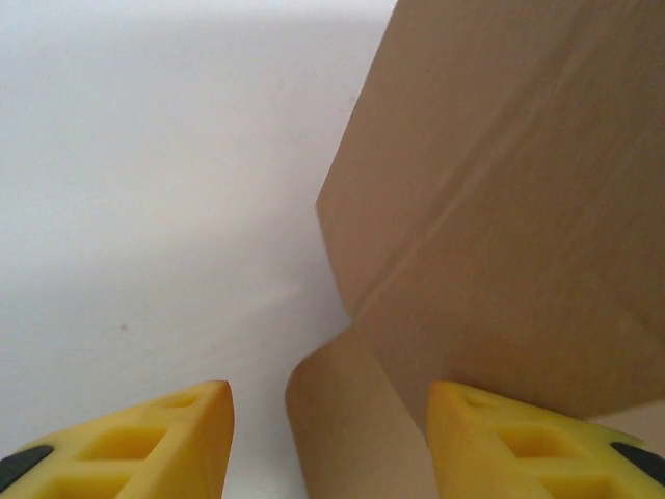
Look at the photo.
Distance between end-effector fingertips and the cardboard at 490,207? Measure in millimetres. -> Approximately 54 mm.
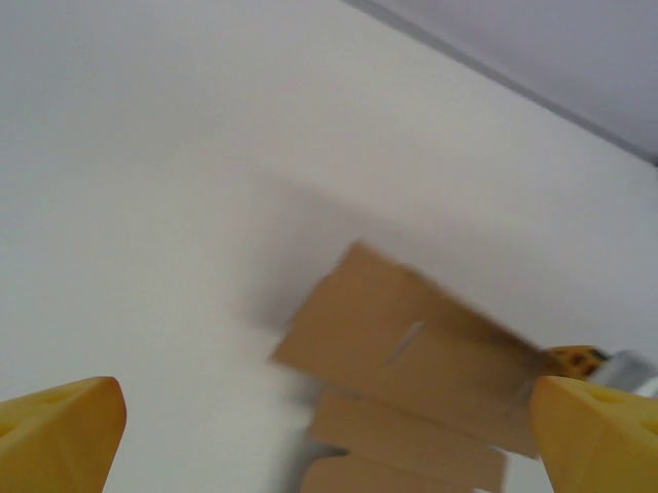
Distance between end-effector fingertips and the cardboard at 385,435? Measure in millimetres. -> Approximately 239 mm.
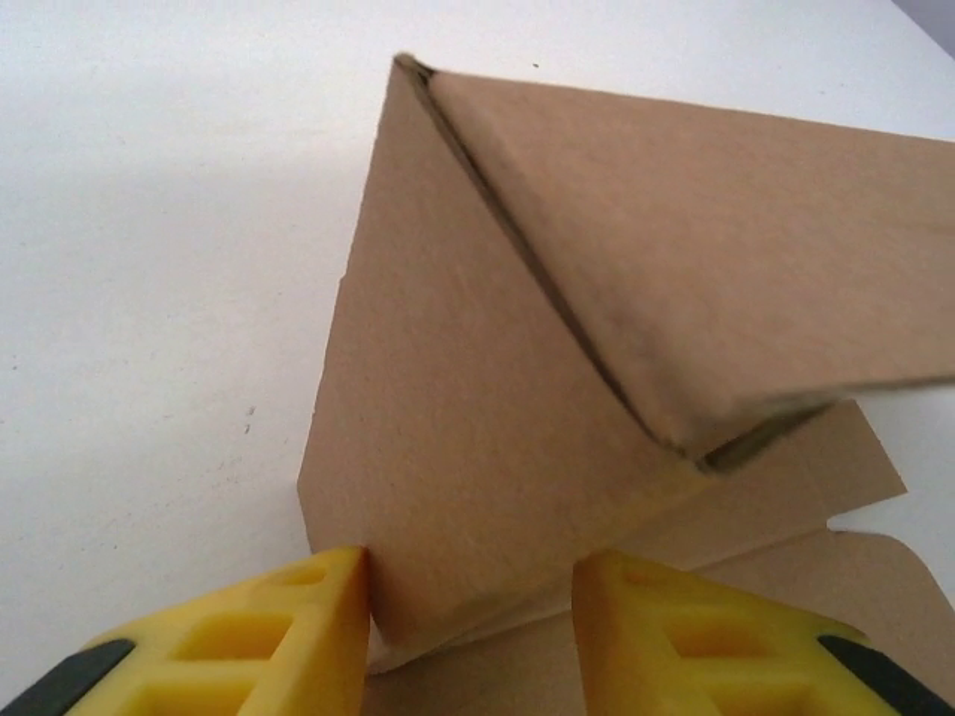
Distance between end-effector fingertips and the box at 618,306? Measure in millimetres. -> Approximately 61 mm.
